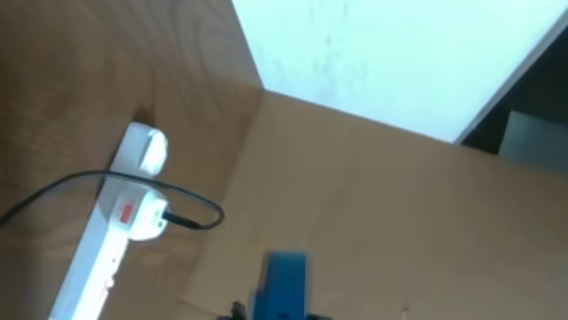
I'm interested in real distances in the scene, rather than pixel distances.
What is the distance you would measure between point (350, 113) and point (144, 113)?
47.7cm

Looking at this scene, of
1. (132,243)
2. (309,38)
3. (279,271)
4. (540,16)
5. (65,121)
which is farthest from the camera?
(309,38)

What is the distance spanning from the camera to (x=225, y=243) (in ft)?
2.928

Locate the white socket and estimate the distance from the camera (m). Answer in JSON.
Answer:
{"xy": [108, 251], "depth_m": 0.496}

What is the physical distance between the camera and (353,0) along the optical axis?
22.20 inches

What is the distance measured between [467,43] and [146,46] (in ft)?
1.119

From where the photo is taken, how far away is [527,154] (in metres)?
0.870

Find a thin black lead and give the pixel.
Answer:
[184,220]

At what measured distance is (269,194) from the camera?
2.980 ft

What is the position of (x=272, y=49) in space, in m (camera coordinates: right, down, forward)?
(-0.017, -0.166, 0.777)

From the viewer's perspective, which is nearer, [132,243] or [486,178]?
[132,243]

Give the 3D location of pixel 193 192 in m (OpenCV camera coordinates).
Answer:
(-0.136, 0.049, 0.773)

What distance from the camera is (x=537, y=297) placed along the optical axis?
79.3 cm

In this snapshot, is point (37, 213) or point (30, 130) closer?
point (30, 130)

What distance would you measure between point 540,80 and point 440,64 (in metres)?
0.195

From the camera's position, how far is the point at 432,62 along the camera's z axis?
632mm

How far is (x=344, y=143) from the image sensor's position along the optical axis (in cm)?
91.5

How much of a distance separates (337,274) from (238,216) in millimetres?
199

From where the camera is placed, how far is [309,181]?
904 millimetres
